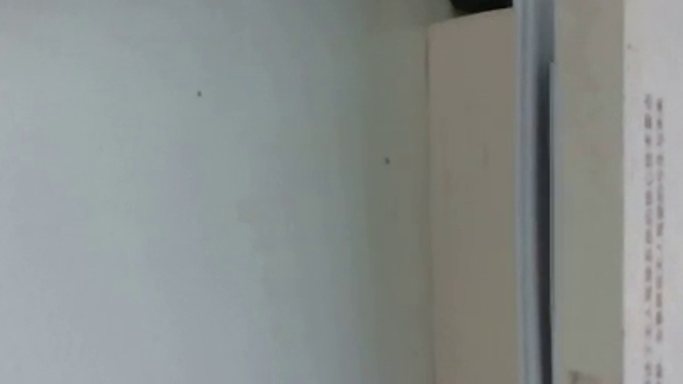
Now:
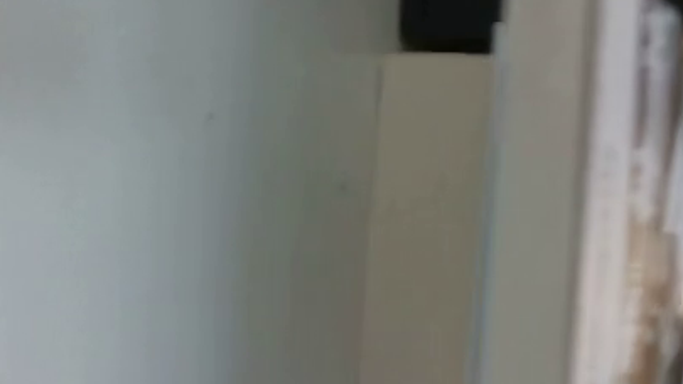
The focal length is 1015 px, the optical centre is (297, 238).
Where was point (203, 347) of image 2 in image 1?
[170, 314]
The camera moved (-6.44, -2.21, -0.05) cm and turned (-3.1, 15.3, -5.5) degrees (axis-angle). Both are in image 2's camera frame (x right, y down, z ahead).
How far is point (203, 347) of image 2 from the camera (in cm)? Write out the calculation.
In image 1: (170, 314)
Lens distortion: small
With the camera's turn undone = (170, 314) rotated by (3.1, -15.3, 5.5) degrees = (-126, 235)
Parallax in x = -126 - 203 = -329 px
Pixels from centre = -126 - 297 = -423 px
Depth = (focal length × move right - pixels from centre × move ahead) / parallax = (1015 × (-6.44) - (-423) × (-0.05)) / (-329) = (-6536.6 - 21.15) / (-329) = -6557.75 / (-329) = 19.9 cm
